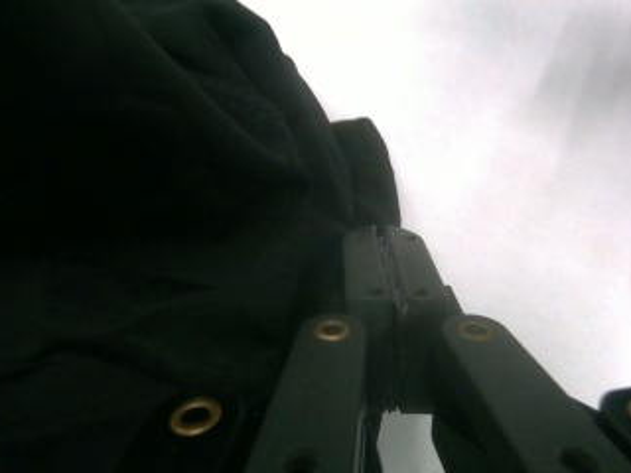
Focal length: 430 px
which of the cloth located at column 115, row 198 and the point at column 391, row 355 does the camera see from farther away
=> the cloth located at column 115, row 198
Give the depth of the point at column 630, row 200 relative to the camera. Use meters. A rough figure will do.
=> approx. 0.17 m
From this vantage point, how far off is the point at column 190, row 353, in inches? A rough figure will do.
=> approx. 4 in
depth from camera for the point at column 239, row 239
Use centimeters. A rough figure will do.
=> approx. 10 cm
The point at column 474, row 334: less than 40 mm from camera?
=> no
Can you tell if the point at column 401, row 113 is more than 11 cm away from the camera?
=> yes
